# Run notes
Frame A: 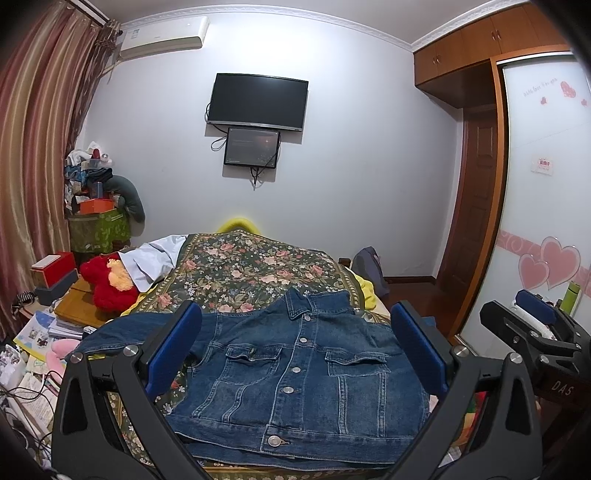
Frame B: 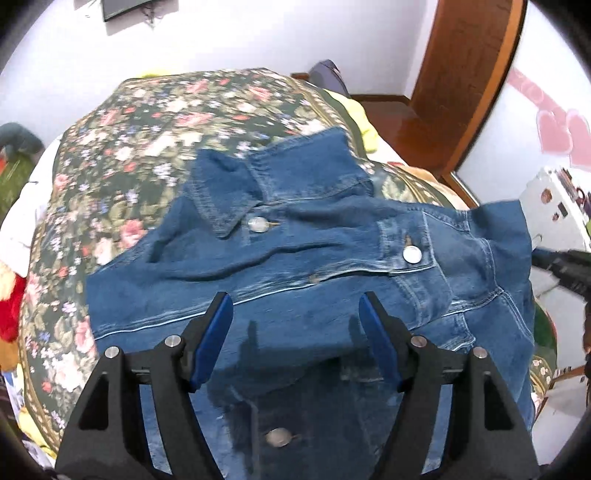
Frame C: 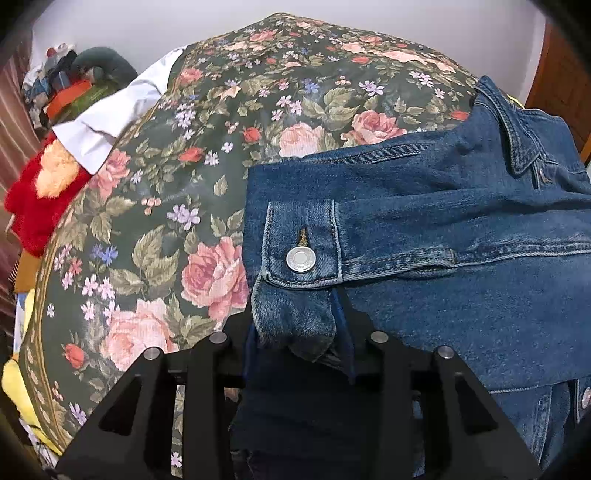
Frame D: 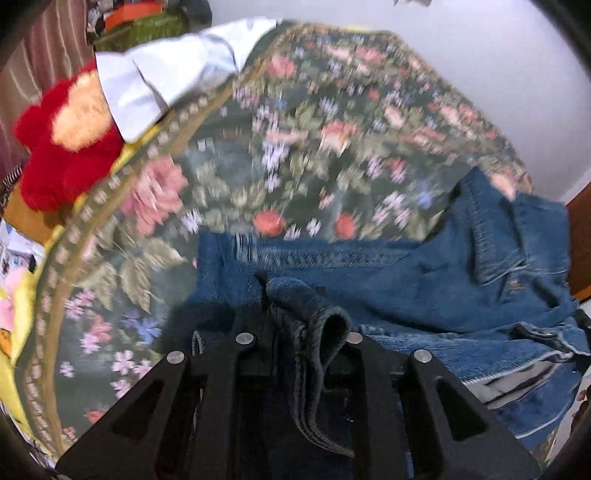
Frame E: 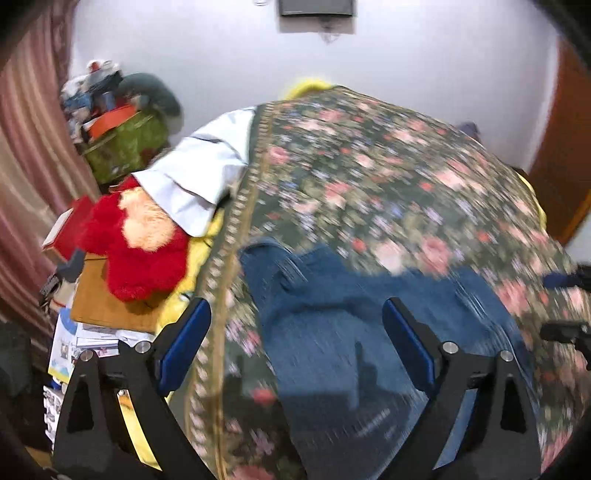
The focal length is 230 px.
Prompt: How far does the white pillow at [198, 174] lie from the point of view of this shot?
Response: 435 millimetres

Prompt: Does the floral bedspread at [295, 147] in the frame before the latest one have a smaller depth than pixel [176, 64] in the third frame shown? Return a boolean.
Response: True

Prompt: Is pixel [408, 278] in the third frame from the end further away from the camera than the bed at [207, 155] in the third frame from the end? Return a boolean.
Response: False

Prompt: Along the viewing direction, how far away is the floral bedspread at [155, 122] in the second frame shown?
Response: 417 millimetres

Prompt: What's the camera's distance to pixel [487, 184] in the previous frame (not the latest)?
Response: 143 millimetres

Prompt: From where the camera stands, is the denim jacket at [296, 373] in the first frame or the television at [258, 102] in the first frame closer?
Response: The denim jacket

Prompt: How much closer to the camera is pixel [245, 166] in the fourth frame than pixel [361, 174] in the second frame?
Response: 66 millimetres

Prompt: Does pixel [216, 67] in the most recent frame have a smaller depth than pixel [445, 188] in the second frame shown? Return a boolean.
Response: False

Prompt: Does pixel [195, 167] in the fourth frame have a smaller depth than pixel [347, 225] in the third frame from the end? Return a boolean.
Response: False

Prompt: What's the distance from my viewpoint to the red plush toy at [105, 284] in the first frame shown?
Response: 542 millimetres

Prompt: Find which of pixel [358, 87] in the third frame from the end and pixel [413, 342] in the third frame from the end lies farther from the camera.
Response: Pixel [358, 87] in the third frame from the end

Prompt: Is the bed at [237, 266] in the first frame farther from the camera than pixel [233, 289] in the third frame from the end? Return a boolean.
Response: True

